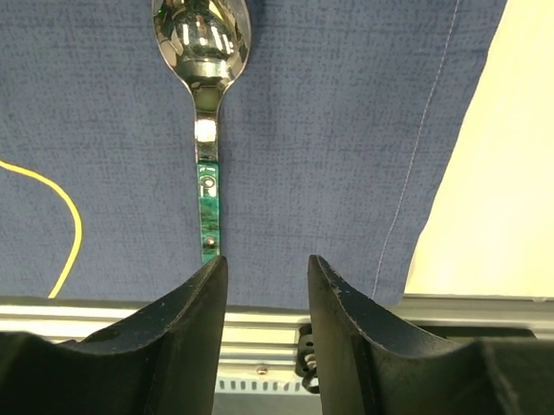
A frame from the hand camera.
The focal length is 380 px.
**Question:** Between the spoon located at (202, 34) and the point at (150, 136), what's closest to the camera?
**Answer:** The spoon located at (202, 34), I think.

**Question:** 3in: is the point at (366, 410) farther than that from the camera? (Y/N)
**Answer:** N

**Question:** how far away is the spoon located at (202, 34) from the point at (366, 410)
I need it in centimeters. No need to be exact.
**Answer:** 15cm or so.

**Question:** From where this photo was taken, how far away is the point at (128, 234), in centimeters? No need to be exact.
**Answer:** About 25cm.

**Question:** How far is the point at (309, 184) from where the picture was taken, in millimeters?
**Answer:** I'd say 221mm.

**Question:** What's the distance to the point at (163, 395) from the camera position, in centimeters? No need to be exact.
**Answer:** I'd say 6cm.

